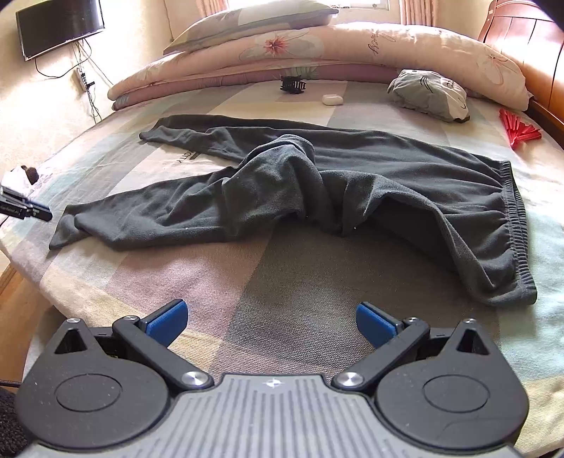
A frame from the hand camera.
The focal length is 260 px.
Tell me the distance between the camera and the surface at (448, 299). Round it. 0.19 m
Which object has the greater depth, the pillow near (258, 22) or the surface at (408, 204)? the pillow near (258, 22)
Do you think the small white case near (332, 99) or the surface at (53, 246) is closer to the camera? the surface at (53, 246)
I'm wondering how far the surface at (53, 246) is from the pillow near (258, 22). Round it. 0.96 m
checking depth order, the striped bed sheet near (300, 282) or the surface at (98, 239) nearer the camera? the striped bed sheet near (300, 282)
